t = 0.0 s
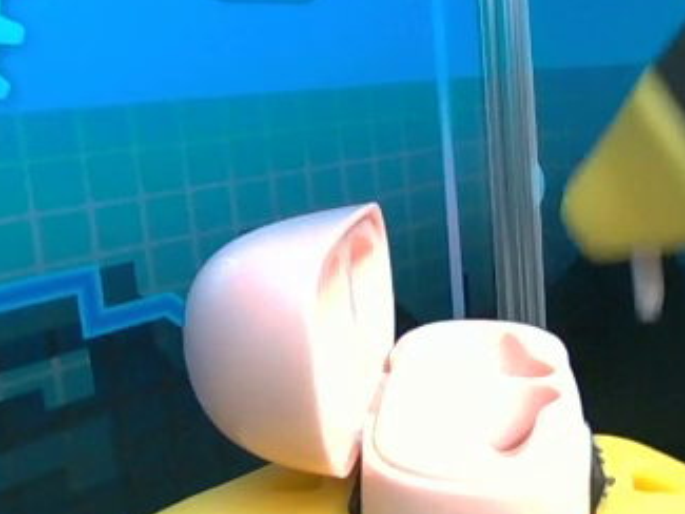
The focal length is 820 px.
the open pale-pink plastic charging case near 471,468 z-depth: 7 cm
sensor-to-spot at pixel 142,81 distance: 60 cm
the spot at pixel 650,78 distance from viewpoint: 15 cm
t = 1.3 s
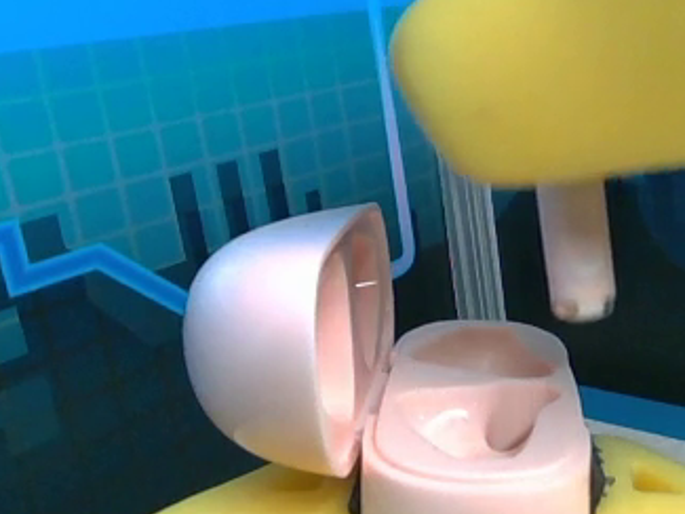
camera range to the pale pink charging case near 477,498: 6 cm
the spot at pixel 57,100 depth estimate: 59 cm
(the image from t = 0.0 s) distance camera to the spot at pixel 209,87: 64 cm
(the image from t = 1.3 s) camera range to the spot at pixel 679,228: 71 cm
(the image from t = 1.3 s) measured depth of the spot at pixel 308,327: 7 cm
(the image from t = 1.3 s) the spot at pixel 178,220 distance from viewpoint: 66 cm
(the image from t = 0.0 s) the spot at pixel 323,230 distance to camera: 8 cm
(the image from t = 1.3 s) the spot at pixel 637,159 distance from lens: 6 cm
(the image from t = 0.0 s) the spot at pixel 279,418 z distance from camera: 7 cm
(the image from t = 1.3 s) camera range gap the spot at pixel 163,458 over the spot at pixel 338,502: 59 cm
